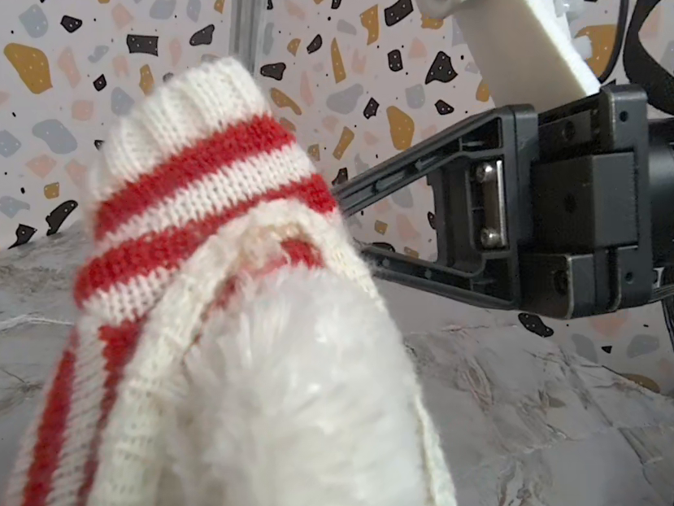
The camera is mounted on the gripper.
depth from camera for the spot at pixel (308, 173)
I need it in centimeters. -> Its depth is about 12.8 centimeters.
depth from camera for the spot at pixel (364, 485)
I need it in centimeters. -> Its depth is about 7.5 centimeters.
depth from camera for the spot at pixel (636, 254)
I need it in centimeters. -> Its depth is about 17.4 centimeters.
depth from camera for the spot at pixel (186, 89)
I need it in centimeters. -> Its depth is about 12.2 centimeters.
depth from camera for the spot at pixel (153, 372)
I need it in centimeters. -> Its depth is about 9.0 centimeters.
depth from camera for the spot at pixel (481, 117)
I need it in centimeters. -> Its depth is about 19.3 centimeters.
